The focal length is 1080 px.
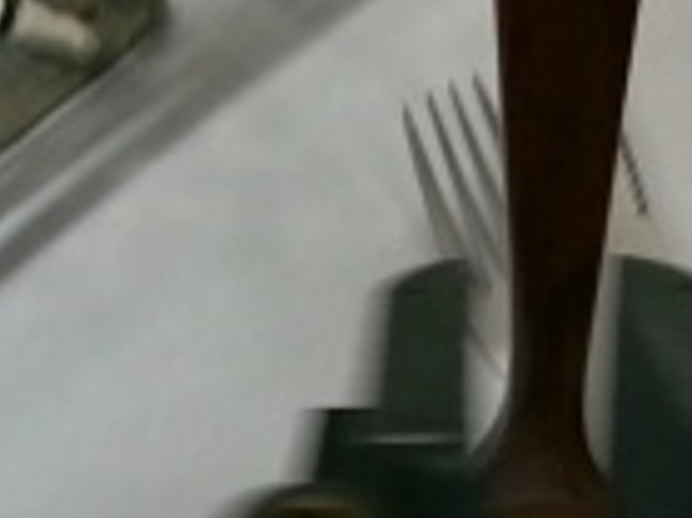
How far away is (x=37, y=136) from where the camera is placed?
0.24 meters

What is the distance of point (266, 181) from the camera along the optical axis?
230 millimetres

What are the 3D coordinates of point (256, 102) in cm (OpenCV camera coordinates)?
(-1.9, -3.4, 23.8)

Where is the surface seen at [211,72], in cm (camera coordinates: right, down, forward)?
(-2.9, -4.1, 24.2)

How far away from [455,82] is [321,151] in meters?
0.03

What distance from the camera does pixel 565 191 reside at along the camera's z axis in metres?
0.09

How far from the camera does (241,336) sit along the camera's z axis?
21.6cm

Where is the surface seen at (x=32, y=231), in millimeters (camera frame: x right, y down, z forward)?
(-63, -5, 227)

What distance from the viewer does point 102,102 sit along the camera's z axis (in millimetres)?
239

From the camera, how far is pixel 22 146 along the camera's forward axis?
0.771 ft

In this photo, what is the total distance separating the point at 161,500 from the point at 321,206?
6.7 cm

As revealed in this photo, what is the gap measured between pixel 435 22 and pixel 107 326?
99 mm

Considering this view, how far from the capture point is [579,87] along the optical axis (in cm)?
8.0

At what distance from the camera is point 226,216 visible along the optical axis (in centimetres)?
22.7

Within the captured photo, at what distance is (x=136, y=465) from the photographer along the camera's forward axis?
0.675ft
